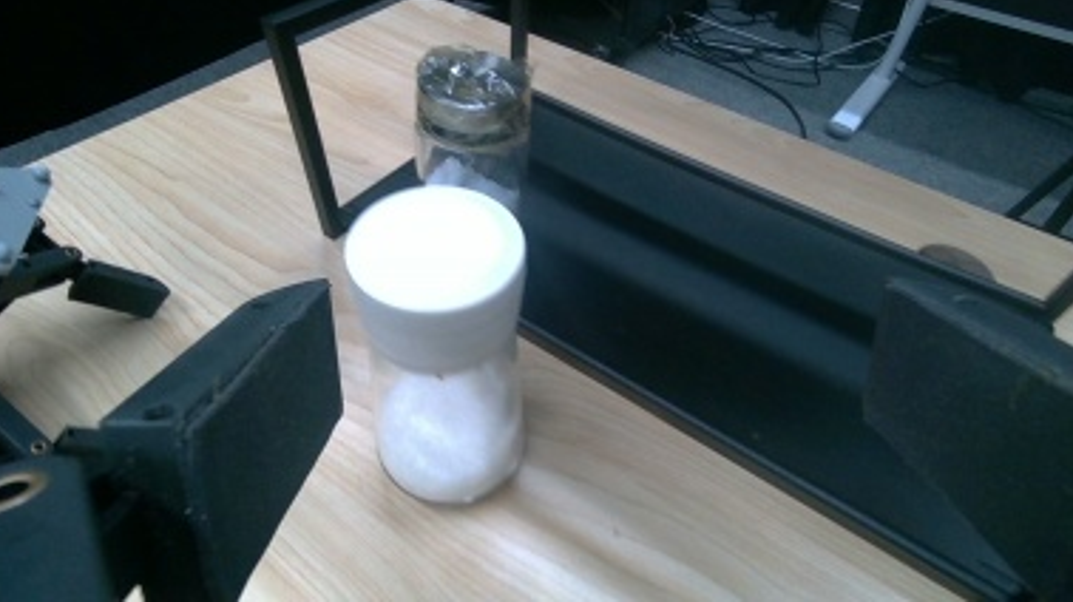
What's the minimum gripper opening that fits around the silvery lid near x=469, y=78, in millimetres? around 50 millimetres
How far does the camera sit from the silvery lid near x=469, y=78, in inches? around 11.2 inches
